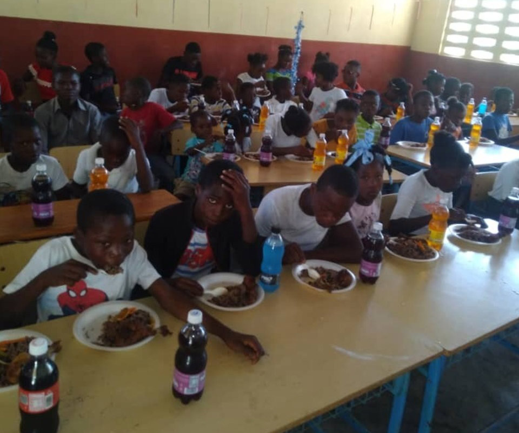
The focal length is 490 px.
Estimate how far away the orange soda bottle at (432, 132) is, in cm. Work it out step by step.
Edges: (438, 117), (428, 148)
Physical span ≈ 33.2 cm
Span in the image = √((438 - 428)² + (148 - 117)²) = 33 px
Distance from the camera = focal length · physical span / span in the image = 490 · 33.2 / 33 = 493.0 cm
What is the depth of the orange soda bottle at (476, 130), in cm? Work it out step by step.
Edges: (478, 117), (473, 146)
Physical span ≈ 31.6 cm
Span in the image = √((478 - 473)² + (146 - 117)²) = 29 px
Distance from the camera = focal length · physical span / span in the image = 490 · 31.6 / 29 = 533.9 cm
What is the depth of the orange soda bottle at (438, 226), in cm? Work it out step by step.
Edges: (440, 203), (435, 250)
Physical span ≈ 24.3 cm
Span in the image = √((440 - 435)² + (250 - 203)²) = 47 px
Distance from the camera = focal length · physical span / span in the image = 490 · 24.3 / 47 = 253.3 cm
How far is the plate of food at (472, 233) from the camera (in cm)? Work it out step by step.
Edges: (450, 230), (501, 240)
Physical span ≈ 28.3 cm
Span in the image = √((501 - 450)² + (240 - 230)²) = 52 px
Distance from the camera = focal length · physical span / span in the image = 490 · 28.3 / 52 = 266.7 cm
